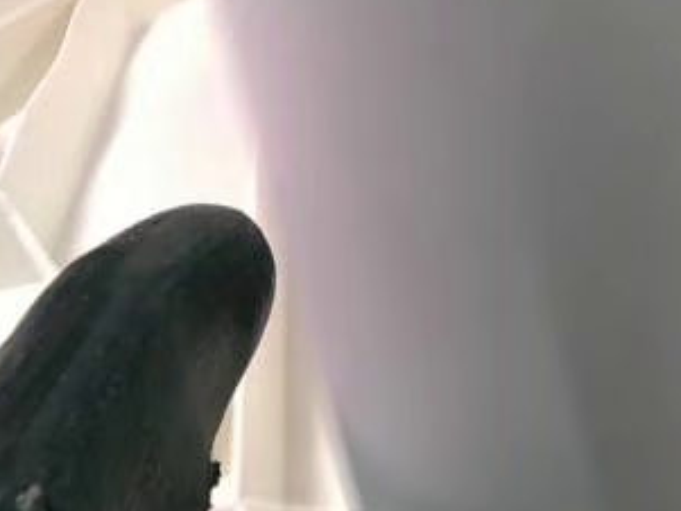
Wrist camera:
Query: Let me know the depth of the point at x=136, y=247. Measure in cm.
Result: about 8.5 cm
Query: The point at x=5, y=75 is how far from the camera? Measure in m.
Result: about 0.305 m
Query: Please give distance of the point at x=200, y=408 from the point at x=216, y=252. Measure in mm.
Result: about 14 mm
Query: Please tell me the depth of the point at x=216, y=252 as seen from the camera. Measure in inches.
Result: about 3.5 in
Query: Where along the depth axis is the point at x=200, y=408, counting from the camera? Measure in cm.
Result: about 8.2 cm
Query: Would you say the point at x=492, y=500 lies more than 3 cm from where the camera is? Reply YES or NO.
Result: YES
